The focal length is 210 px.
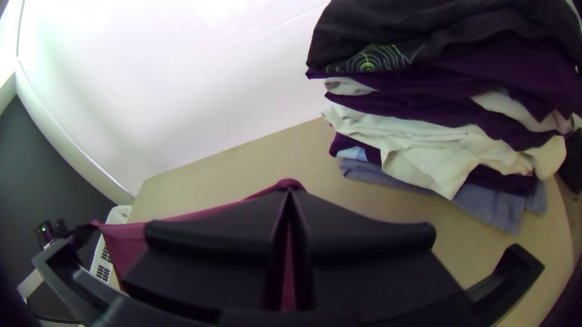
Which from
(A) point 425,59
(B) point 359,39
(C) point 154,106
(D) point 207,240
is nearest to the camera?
(D) point 207,240

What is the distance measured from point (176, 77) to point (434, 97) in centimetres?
54.0

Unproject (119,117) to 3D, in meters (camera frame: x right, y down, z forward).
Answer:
(-0.630, -0.077, 0.568)

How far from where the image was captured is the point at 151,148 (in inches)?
26.01

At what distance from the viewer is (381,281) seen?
32 mm

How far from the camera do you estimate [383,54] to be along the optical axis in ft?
0.477

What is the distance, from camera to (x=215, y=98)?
50.3 cm

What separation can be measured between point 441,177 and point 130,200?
1.561 m

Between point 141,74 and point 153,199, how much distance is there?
42.7 cm

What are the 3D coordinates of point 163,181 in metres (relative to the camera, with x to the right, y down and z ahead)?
(-0.461, 0.154, 0.641)

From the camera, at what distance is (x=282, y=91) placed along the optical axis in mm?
476

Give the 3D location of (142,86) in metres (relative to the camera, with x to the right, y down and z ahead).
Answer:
(-0.438, -0.152, 0.482)

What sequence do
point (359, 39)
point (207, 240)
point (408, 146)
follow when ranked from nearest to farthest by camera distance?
1. point (207, 240)
2. point (359, 39)
3. point (408, 146)

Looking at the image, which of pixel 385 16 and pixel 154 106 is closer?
pixel 385 16

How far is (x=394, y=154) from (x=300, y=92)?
289mm

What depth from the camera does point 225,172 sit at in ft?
1.585

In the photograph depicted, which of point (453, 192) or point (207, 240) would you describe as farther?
point (453, 192)

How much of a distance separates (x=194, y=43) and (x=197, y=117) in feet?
0.715

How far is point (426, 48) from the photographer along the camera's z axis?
4.61 inches

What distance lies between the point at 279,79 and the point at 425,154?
1.137 ft

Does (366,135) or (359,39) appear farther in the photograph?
(366,135)

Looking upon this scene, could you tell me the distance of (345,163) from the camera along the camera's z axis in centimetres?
31.3

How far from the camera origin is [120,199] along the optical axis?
1.075 m
